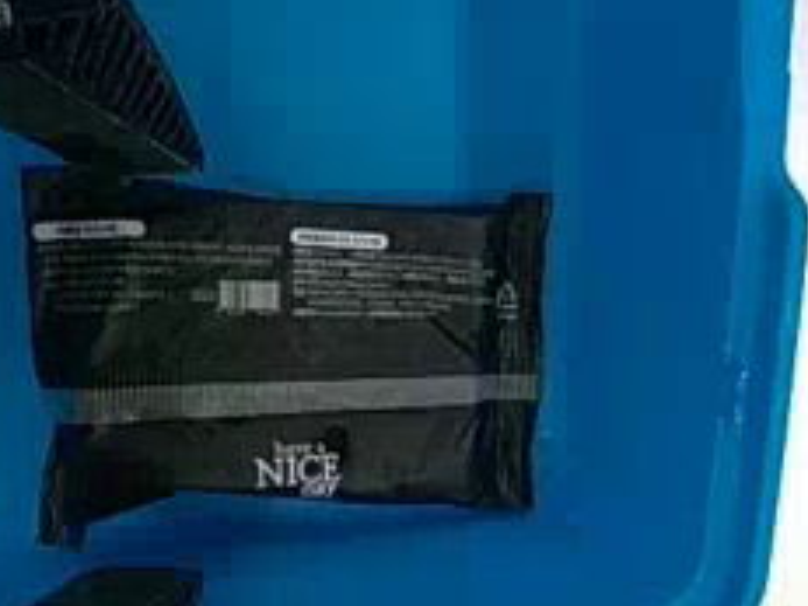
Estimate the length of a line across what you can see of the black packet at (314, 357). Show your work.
Actual size ≈ 12.7 cm
Opposite edges: (36, 357), (540, 357)
Size in pixels = 540 - 36 = 504 px
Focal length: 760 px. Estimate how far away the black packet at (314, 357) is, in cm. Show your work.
Depth = focal length · actual size / size in pixels = 760 · 12.7 / 504 = 19.2 cm
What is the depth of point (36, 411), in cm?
18.8
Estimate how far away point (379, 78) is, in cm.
20.7
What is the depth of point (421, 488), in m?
0.21
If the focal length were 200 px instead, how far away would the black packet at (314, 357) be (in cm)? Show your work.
Depth = focal length · actual size / size in pixels = 200 · 12.7 / 504 = 5.0 cm
